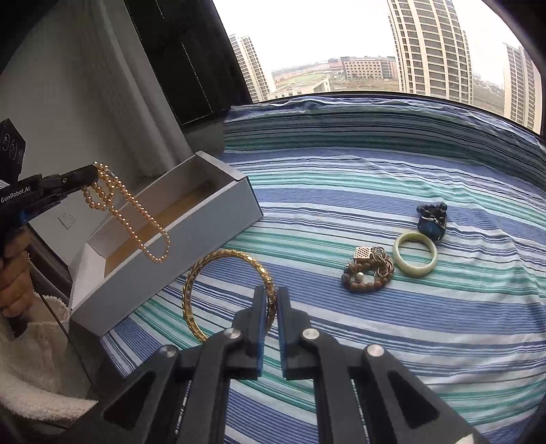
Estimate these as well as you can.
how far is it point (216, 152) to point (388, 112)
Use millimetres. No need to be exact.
663 millimeters
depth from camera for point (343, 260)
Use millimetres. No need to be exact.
308 millimeters
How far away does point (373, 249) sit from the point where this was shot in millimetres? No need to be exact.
292 millimeters
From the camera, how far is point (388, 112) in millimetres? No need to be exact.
426 millimeters
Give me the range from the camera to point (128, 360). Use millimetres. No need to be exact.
272 millimeters
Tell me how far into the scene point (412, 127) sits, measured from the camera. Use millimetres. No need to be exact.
414 millimeters
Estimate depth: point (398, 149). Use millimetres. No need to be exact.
467 millimeters
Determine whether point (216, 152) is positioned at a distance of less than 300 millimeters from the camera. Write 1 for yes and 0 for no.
0
